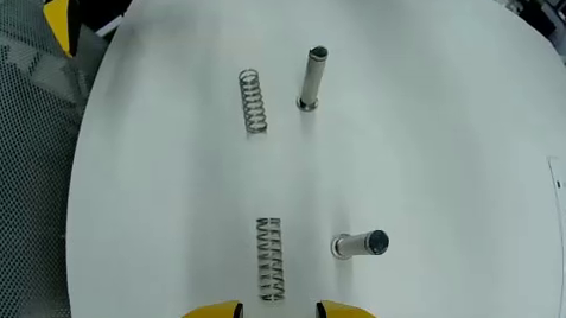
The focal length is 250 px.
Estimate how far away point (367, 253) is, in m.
0.106
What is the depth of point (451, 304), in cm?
14.6
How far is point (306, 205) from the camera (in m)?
0.164
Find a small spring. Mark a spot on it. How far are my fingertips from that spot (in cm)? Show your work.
Where the fingertips would meet: at (277, 312), depth ≈ 12.5 cm
Small spring: at (267, 226), depth ≈ 16.1 cm
Ahead = object depth − fingertip depth = 16.1 − 12.5 = 3.6 cm
Right of the fingertips ≈ -0.5 cm
Down from the fingertips ≈ -4.3 cm
Total distance = √(ahead² + right² + down²) = √(3.6² + (-0.5)² + (-4.3)²) = 5.6 cm
